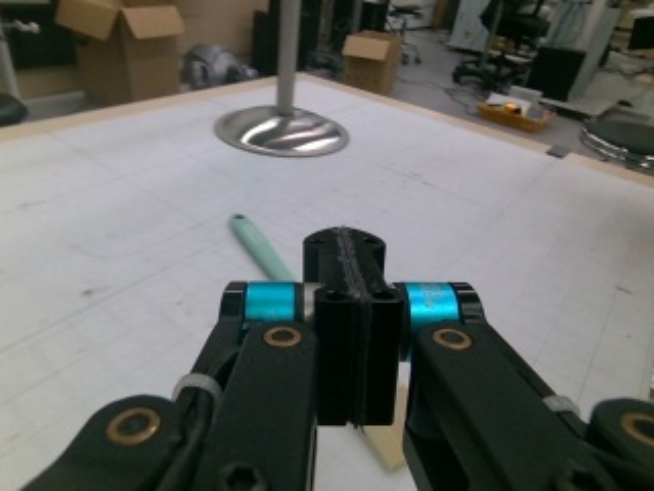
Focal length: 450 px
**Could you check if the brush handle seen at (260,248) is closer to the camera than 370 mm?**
yes

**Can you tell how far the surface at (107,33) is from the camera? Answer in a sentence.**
From the viewpoint of this photo, the surface at (107,33) is 1939 mm away.

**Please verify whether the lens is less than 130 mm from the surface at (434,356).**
yes

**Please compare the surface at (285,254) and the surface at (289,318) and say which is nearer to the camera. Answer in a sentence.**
Of the two, the surface at (285,254) and the surface at (289,318), the one nearest the camera is the surface at (289,318).

